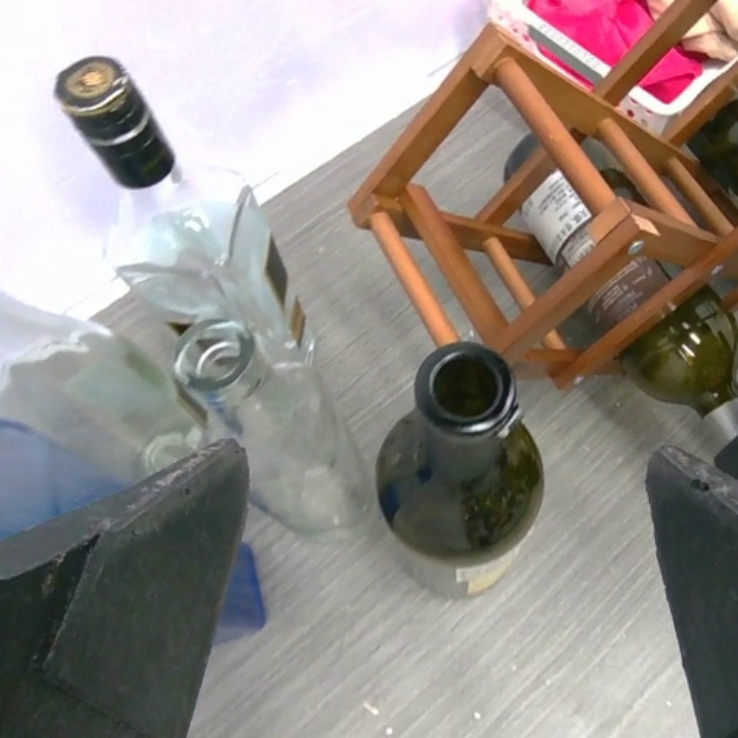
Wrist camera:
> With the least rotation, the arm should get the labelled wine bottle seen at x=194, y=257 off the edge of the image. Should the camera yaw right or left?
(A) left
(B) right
B
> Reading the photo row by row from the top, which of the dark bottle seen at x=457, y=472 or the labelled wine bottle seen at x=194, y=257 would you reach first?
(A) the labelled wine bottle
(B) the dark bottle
A
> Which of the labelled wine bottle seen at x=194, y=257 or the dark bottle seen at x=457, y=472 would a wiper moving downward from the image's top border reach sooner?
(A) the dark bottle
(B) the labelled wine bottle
B
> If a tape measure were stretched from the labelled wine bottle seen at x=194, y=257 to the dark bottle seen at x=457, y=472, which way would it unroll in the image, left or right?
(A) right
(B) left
A
